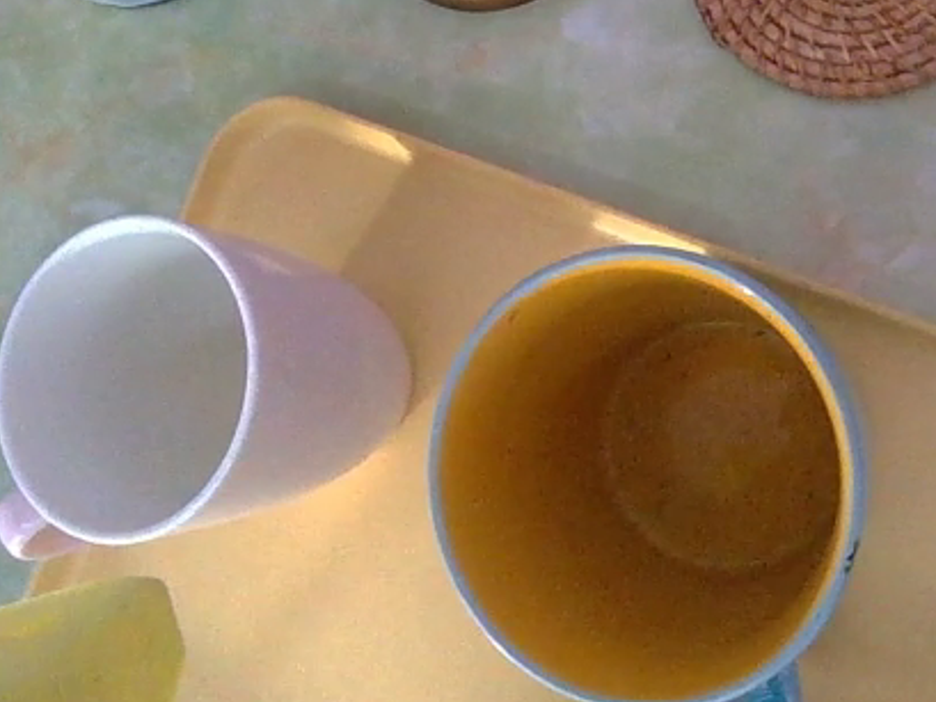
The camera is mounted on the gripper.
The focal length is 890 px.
[request] In a photo editor, should I drag the white mug seen at (193, 376) left or right to bring it horizontally closer to the blue mug seen at (651, 460)?
[a] right [b] left
[reply] a
[request] Suppose I flip the picture like a mirror. Where does the blue mug seen at (651, 460) land relative to the white mug seen at (193, 376): right or left?
[a] left [b] right
[reply] a
